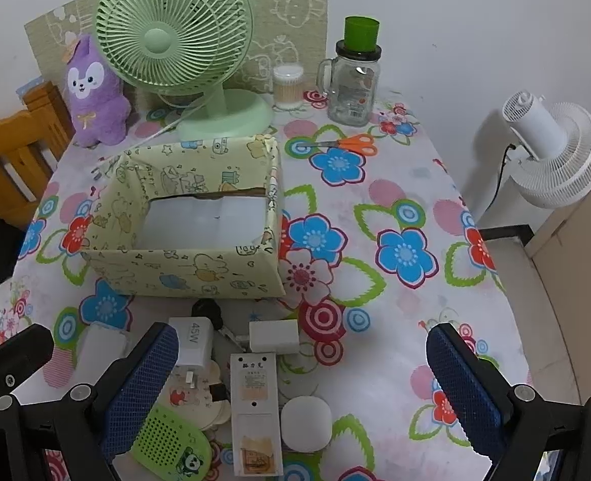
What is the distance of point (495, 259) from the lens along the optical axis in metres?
1.202

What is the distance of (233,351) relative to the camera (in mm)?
303

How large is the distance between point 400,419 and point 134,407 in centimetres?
27.0

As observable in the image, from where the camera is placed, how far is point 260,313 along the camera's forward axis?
327 millimetres

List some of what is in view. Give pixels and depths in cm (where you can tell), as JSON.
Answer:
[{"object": "green perforated case", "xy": [170, 445], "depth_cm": 23.1}, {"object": "green desk fan", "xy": [175, 38], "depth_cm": 28.4}, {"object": "pale yellow patterned box", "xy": [187, 269], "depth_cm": 26.9}, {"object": "glass mug jar", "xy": [355, 79]}, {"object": "cotton-swab jar", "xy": [287, 87], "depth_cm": 50.4}, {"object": "long white box", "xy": [256, 414], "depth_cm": 25.0}]

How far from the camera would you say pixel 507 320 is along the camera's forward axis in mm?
310

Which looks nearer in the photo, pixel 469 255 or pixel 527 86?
pixel 469 255

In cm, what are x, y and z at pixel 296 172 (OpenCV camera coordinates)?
(0.1, -9.8, 44.5)

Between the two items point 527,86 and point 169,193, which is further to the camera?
point 527,86

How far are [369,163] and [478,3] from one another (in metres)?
0.456

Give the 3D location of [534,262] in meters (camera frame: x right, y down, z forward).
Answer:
(1.125, 0.105, 1.156)

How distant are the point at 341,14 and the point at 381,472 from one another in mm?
678

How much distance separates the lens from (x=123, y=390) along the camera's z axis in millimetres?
70

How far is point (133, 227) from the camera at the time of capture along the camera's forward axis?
35.2 centimetres

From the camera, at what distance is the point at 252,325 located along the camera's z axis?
282mm

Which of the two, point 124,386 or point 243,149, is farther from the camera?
point 243,149

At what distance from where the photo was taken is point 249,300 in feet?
1.102

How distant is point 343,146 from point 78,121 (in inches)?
19.21
